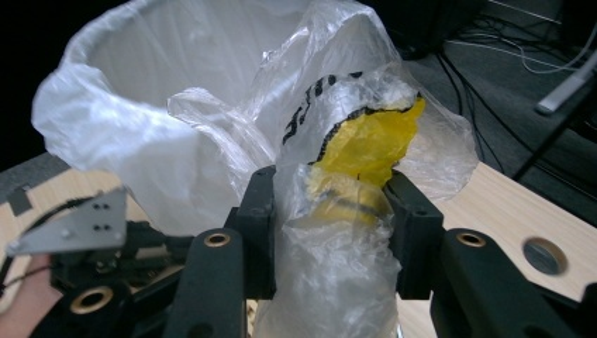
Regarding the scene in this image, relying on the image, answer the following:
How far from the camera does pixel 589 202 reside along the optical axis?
44.93 inches

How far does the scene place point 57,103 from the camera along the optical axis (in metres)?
0.212

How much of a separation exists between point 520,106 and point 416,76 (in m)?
0.500

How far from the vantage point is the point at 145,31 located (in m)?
0.282

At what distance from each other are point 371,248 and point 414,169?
0.115ft

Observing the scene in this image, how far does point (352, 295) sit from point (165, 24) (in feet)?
1.033

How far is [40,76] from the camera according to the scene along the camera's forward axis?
1.038 metres

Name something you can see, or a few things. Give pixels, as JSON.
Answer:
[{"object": "crumpled clear wrapper", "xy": [352, 183]}]

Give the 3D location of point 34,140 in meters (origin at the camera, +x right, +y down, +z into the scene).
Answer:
(-1.020, -0.111, 1.176)

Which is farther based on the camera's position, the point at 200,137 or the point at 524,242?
the point at 524,242

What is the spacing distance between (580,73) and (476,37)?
22.06 inches

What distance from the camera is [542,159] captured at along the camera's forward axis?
1259 mm

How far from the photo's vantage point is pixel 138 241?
1.037 feet

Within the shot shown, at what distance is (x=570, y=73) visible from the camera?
1.590 meters

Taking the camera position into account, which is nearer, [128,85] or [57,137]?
[57,137]

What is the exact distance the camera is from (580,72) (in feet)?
4.876

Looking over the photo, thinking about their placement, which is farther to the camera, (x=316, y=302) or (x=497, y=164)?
(x=497, y=164)

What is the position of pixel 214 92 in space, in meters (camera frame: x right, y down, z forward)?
(-0.106, -0.098, 0.391)
